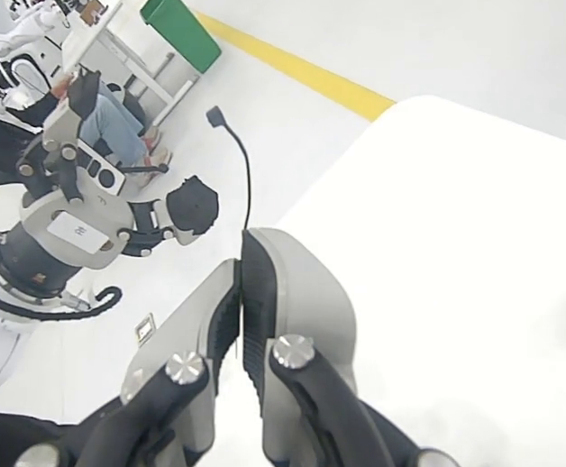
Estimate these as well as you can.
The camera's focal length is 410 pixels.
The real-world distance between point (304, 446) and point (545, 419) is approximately 0.28 meters.
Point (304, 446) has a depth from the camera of 0.08 meters.
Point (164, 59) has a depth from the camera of 2.93 meters.
